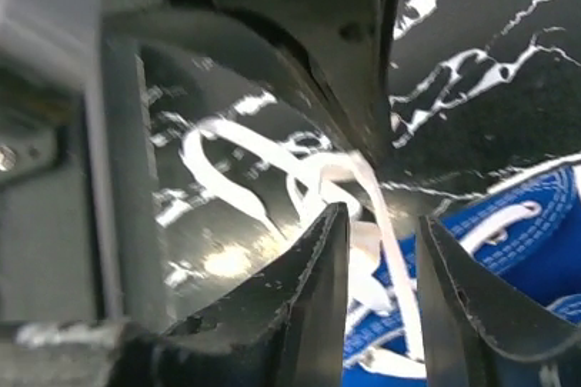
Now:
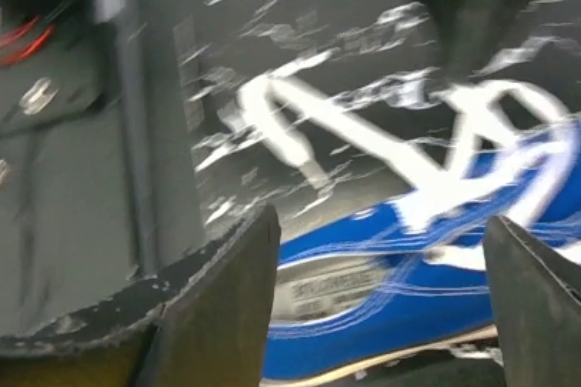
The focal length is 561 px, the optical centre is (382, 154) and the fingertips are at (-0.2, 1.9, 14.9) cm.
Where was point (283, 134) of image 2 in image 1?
[235, 186]
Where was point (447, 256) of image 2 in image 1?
[379, 362]
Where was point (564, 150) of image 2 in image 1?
[537, 213]
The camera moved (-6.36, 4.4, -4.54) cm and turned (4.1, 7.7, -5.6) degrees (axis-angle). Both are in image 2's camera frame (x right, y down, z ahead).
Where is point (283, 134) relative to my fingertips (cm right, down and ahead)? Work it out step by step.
In image 1: (235, 186)
Lens distortion: small
With the camera's turn undone = (235, 186) rotated by (-4.1, -7.7, 5.6) degrees = (145, 210)
Parallax in x = 145 - 283 = -138 px
Pixels from centre = 145 - 382 = -237 px
Depth = (focal length · move right - pixels from centre · move ahead) / parallax = (561 · (-6.36) - (-237) · (-4.54)) / (-138) = (-3567.96 - 1075.98) / (-138) = -4643.94 / (-138) = 33.7 cm
Right of the camera = (x - centre x) · depth / focal length = (283 - 382) · 33.7 / 561 = -5.9 cm
Down from the camera = (y - centre y) · depth / focal length = (134 - 154) · 33.7 / 561 = -1.2 cm
From the fingertips = (right, down, depth) - fingertips = (-5.9, -1.2, 33.7) - (-0.2, 1.9, 14.9) = (-5.7, -3.1, 18.8) cm
If I closed now, would that point be between the fingertips? no
